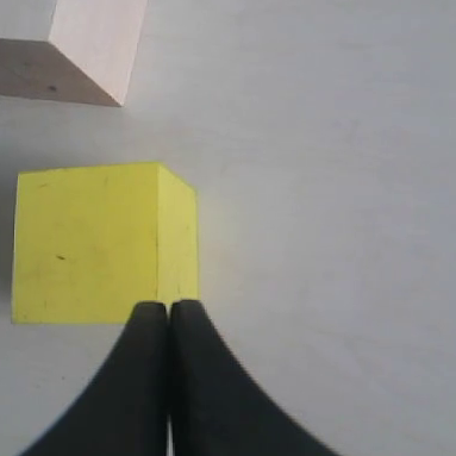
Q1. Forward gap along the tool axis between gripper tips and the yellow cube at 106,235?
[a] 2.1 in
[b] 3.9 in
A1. b

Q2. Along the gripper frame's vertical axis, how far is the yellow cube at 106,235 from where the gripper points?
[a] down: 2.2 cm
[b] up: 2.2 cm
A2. a

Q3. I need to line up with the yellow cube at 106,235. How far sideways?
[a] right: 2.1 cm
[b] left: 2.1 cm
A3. b

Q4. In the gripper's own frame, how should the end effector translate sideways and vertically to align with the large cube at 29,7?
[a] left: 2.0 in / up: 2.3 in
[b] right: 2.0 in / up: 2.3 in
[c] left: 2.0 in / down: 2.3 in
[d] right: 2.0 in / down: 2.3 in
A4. a

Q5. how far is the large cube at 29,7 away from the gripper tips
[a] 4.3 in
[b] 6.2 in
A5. b

